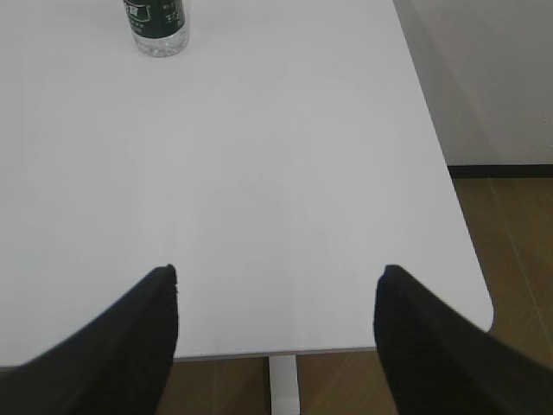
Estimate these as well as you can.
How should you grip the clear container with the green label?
Gently, around its sides

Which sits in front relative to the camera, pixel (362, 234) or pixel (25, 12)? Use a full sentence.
Between pixel (362, 234) and pixel (25, 12), the one more in the foreground is pixel (362, 234).

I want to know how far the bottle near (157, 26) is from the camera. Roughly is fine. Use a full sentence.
The camera is separated from the bottle near (157, 26) by 0.40 meters.

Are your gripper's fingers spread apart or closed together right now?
Spread apart

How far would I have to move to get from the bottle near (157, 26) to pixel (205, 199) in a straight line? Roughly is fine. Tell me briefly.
Straight-line distance, the bottle near (157, 26) to pixel (205, 199): 0.17 meters.

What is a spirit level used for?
A spirit level is used to check whether a surface is perfectly horizontal or vertical.

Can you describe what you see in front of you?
I see my two dark gripper fingers over a mostly bare white table, with the lower part of a clear bottle with a green label at the far edge and a brown floor beyond the table.

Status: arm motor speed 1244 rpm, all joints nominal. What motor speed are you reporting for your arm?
My arm motor speed is reported as 1244 rpm.

